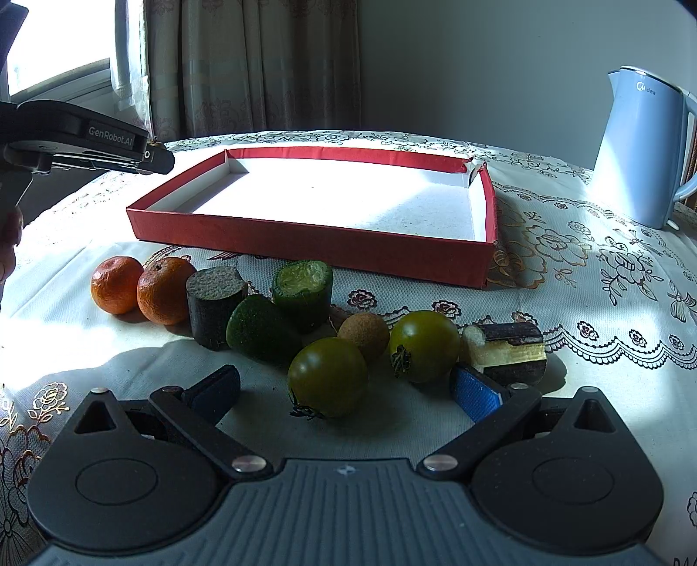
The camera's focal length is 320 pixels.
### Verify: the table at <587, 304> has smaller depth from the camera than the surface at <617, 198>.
yep

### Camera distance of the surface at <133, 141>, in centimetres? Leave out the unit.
13.1

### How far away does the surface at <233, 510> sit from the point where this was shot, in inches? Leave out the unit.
1.7

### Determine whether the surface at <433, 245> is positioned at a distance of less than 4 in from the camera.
nope

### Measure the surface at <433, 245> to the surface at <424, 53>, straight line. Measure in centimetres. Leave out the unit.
114.0

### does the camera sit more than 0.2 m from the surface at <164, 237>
yep

